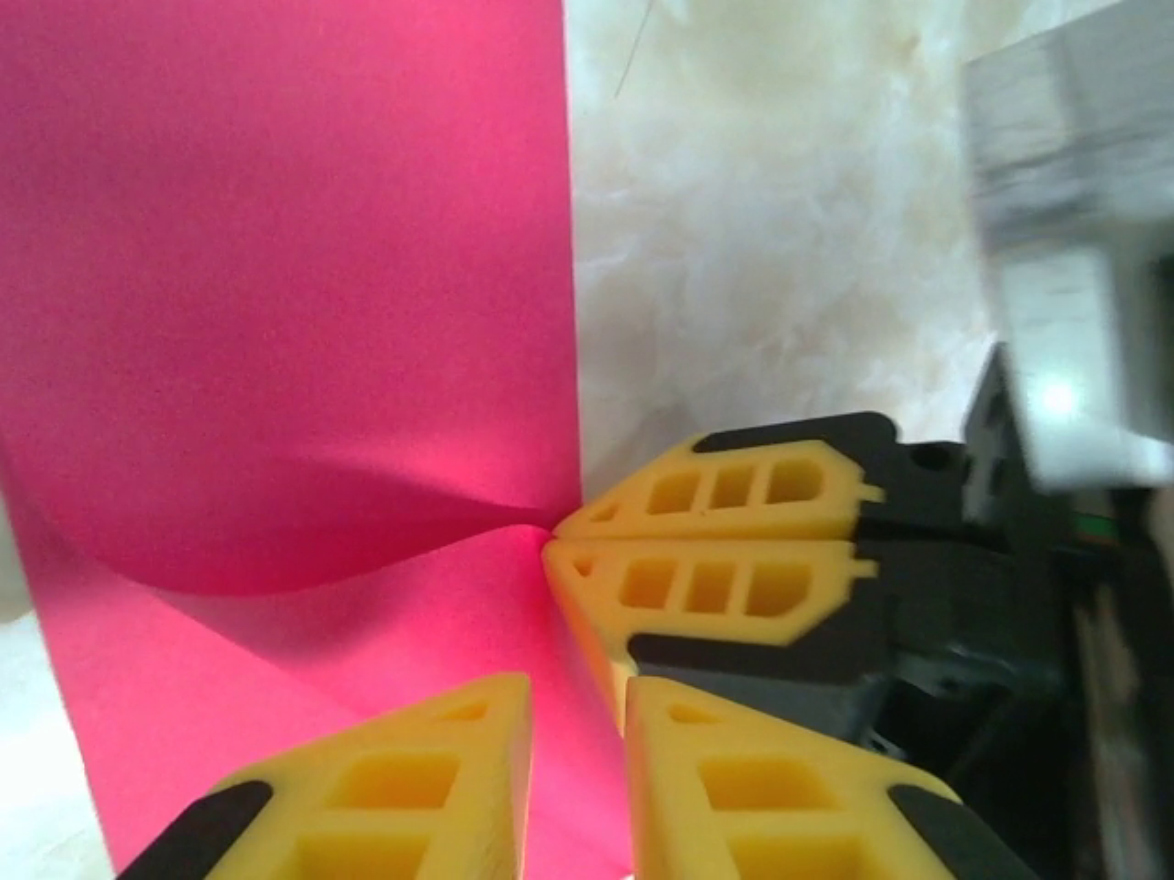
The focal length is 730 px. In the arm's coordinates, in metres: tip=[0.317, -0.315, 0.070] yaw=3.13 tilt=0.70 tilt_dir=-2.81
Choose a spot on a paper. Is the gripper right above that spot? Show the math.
Paper: at (294, 275)
Spot straight below the gripper: (406, 579)
Error right in the picture ≈ -0.016 m
Error up in the picture ≈ 0.054 m
Picture right, in the arm's axes = (cos(yaw), sin(yaw)) = (cos(3.13), sin(3.13)) = (-1.000, 0.012)
Picture up, in the arm's axes = (-sin(yaw), cos(yaw)) = (-0.012, -1.000)
Move = error right · picture right + error up · picture up = -0.016 · (-1.000, 0.012) + 0.054 · (-0.012, -1.000) = (0.015, -0.054) m
New position = tip + move = (0.317, -0.315) + (0.015, -0.054) = (0.332, -0.369) m
Distance to move = √(0.015² + (-0.054)²) = 0.056 m
Lined up (within 0.02 m)? 0.056 ≥ 0.02, so no
